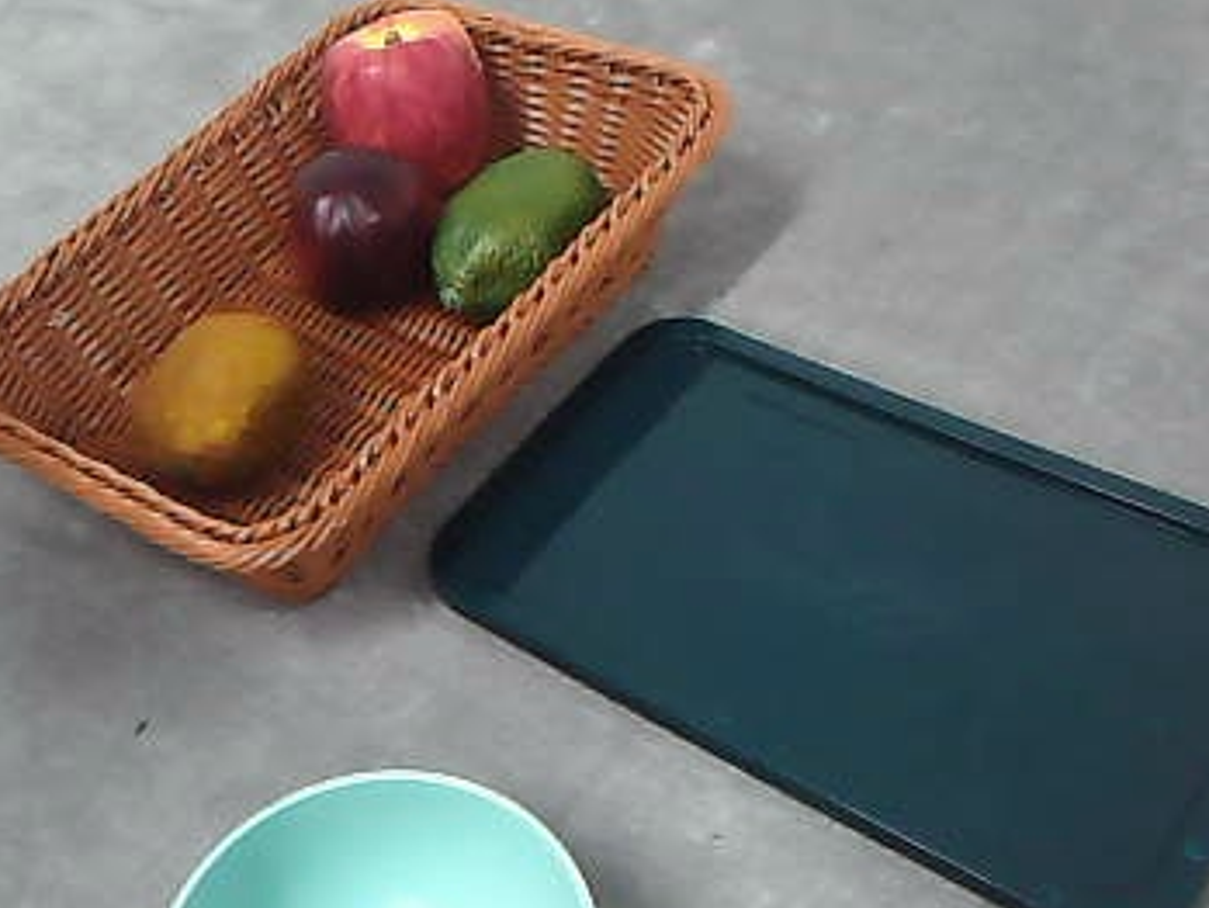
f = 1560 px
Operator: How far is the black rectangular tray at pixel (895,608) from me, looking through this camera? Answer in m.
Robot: About 0.510 meters.
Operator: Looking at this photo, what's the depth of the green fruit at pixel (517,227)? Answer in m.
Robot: The green fruit at pixel (517,227) sits about 0.576 meters away.
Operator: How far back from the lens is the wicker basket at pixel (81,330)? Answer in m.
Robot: 0.607 meters or so.
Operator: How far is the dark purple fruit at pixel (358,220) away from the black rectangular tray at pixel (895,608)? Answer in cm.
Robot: About 24.4 centimeters, straight-line.
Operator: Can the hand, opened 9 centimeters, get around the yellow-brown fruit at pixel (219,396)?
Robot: yes
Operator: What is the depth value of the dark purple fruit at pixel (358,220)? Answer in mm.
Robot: Looks like 589 millimeters.
